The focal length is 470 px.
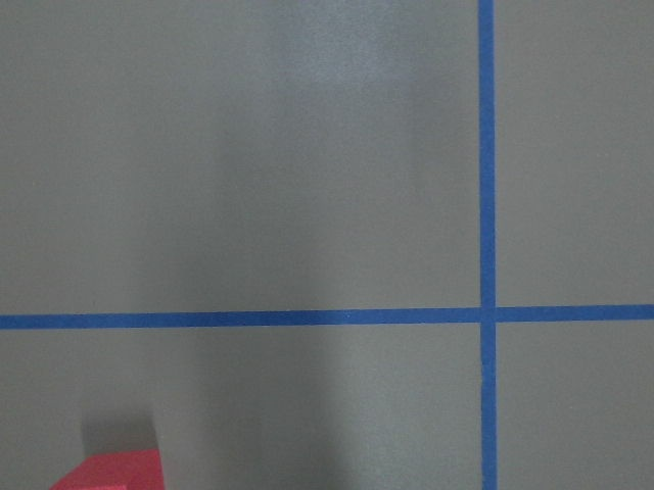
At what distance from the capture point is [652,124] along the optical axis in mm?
314

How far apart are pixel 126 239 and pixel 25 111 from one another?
0.388 ft

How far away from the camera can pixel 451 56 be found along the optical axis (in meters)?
0.321

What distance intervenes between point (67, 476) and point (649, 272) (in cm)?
40.6

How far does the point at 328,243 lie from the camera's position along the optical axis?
1.073ft

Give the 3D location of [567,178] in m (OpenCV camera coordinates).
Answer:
(0.162, -0.044, 0.317)

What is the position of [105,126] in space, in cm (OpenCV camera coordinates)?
(-15.7, -8.3, 33.4)

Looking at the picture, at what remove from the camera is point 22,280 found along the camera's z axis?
0.339m

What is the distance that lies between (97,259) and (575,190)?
335 mm

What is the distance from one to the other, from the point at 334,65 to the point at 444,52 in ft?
0.246

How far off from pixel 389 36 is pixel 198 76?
135 mm

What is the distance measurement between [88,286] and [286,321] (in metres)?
0.144

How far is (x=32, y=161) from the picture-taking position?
0.337 metres

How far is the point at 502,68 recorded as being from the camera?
31.8cm

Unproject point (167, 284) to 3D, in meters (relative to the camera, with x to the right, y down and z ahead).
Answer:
(-0.113, 0.029, 0.333)

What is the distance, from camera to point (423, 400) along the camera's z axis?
32.5 cm

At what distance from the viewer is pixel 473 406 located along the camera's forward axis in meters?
0.323

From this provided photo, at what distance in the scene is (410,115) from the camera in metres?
0.323
